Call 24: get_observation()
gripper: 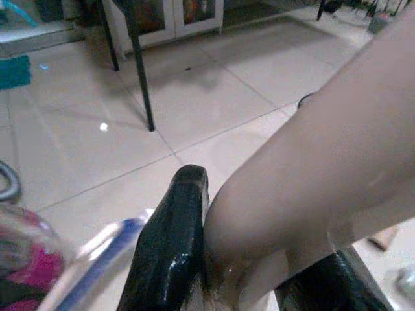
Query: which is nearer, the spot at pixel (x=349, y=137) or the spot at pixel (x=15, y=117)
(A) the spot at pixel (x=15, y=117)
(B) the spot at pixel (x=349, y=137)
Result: B
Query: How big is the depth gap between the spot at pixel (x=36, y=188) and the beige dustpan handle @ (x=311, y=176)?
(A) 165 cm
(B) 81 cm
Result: B
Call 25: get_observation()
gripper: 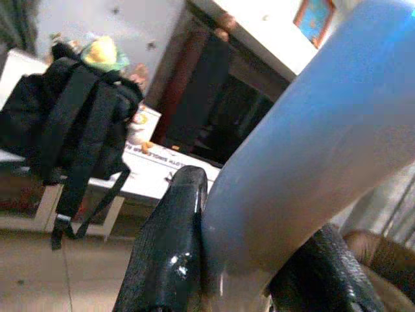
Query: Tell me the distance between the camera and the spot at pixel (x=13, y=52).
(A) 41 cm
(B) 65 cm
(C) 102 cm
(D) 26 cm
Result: C
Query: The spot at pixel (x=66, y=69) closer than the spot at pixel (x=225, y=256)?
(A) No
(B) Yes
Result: A
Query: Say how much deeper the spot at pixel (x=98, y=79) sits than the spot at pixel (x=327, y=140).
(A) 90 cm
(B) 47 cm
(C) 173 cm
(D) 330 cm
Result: B
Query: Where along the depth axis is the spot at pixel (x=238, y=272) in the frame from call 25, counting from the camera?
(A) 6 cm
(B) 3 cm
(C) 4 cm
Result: A
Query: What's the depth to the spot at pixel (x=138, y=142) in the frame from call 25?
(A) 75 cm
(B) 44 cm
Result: A
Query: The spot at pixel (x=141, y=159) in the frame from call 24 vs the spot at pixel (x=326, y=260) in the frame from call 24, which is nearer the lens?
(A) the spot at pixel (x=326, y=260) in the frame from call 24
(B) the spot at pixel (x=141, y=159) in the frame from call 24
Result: A
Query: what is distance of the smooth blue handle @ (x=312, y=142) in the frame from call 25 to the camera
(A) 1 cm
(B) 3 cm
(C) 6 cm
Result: C
